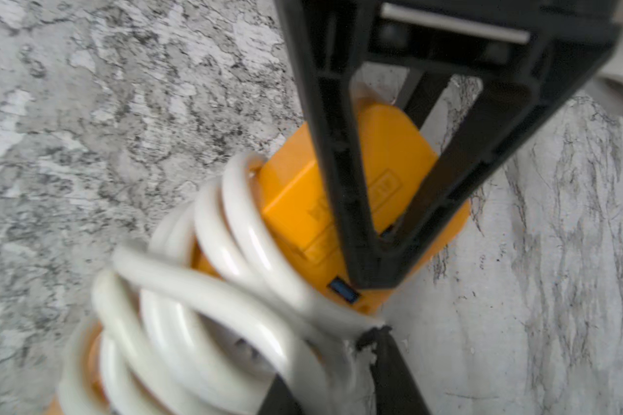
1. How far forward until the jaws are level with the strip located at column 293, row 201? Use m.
0.009 m
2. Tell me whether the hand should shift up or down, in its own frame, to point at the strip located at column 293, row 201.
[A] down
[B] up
B
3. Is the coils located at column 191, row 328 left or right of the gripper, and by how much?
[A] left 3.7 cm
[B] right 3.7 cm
A
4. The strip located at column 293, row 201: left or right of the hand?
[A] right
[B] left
B
